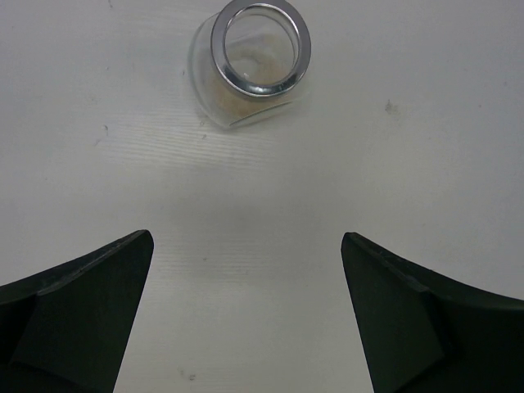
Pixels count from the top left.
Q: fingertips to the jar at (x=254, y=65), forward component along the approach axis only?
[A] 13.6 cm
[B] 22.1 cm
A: [B]
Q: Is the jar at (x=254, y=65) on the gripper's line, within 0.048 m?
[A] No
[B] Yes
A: [B]
